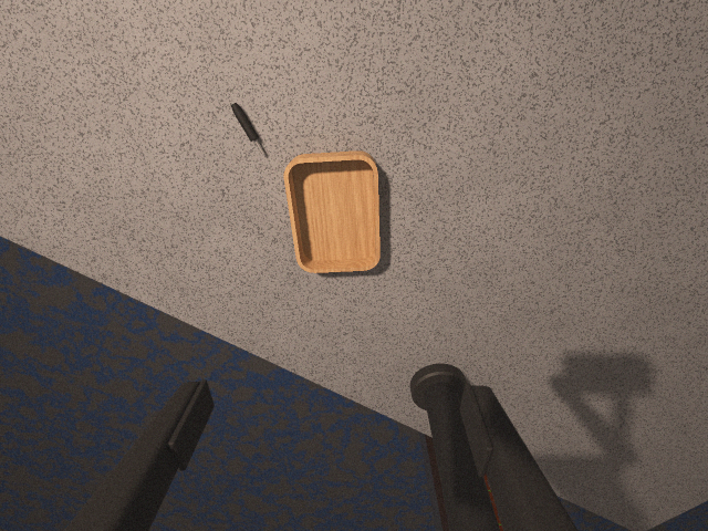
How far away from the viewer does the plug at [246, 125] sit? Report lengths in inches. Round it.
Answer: 14 inches
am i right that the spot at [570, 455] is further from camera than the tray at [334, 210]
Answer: Yes
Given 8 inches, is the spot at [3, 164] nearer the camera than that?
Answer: No
